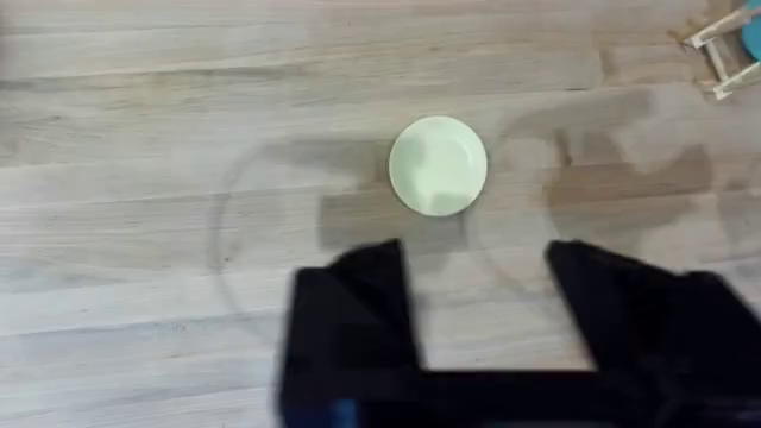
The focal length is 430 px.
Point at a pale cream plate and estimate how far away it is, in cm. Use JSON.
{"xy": [436, 159], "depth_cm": 50.3}
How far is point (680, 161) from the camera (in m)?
0.54
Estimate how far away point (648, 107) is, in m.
0.53
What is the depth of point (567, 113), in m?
0.52
